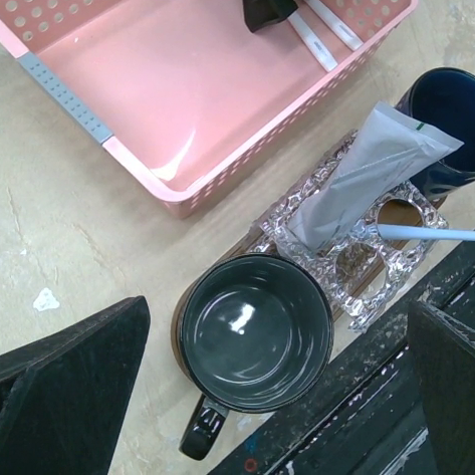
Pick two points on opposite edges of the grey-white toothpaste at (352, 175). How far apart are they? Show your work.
Physical size: about 9.9 cm
Edges: (288, 225), (421, 123)
Apparent size = sqrt((421 - 288)^2 + (225 - 123)^2) = 168 px
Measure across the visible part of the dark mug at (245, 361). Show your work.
Physical size: about 8.5 cm
Edges: (197, 280), (275, 411)
Apparent size = sqrt((275 - 197)^2 + (411 - 280)^2) = 152 px
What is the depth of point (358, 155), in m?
0.24
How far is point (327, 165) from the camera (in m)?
0.29
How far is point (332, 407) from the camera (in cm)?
36.6
